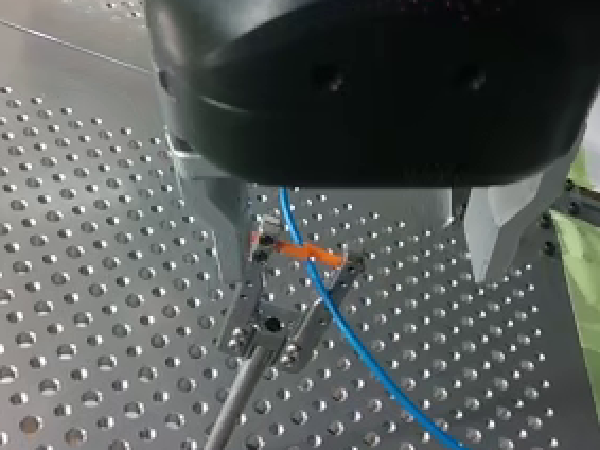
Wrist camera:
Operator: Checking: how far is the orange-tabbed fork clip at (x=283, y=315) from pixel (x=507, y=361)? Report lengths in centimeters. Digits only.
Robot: 23.1
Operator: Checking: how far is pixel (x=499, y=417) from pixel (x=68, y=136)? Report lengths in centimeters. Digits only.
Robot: 31.7
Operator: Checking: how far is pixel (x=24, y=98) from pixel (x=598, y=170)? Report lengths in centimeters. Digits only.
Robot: 48.6
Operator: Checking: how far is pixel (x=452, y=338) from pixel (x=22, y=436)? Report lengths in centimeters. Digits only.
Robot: 24.6
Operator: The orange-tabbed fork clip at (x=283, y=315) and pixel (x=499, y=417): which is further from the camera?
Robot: pixel (x=499, y=417)
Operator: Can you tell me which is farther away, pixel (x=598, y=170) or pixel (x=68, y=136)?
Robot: pixel (x=598, y=170)
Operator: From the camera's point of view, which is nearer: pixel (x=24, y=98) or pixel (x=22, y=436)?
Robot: pixel (x=22, y=436)
